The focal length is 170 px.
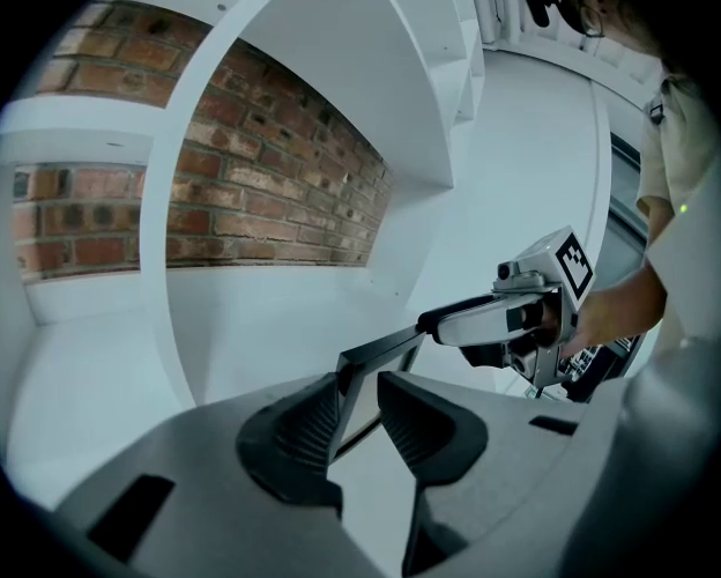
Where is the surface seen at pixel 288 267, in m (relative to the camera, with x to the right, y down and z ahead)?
(-0.190, -0.057, 0.439)

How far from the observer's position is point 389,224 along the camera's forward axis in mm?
720

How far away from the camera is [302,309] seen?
42.5cm

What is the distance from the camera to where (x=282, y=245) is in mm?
487

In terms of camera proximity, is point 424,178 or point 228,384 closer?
point 228,384

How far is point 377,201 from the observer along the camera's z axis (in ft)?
2.595

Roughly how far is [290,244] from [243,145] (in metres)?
0.300

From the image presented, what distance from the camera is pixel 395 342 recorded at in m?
0.134

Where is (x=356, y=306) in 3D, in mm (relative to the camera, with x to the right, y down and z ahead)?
(-13, 57, 553)

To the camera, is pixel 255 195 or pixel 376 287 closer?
pixel 255 195

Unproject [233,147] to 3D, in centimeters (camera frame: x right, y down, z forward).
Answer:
(-26.3, -29.7, 25.5)

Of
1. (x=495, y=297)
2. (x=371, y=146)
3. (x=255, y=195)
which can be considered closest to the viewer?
(x=495, y=297)

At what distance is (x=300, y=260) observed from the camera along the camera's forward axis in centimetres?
57.7

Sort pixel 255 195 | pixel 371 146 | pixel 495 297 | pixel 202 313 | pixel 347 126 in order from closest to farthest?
pixel 495 297, pixel 202 313, pixel 255 195, pixel 347 126, pixel 371 146

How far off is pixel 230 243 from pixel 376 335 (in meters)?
0.425

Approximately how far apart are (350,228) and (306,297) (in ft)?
1.258

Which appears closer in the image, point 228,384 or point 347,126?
point 228,384

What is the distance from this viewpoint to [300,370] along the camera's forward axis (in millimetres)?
253

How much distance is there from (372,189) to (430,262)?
1.354 feet

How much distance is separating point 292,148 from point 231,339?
46.3 cm

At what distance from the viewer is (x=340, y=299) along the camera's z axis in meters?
0.556

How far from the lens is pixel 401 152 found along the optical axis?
1.507 feet

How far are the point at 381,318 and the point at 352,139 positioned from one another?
61.4 centimetres
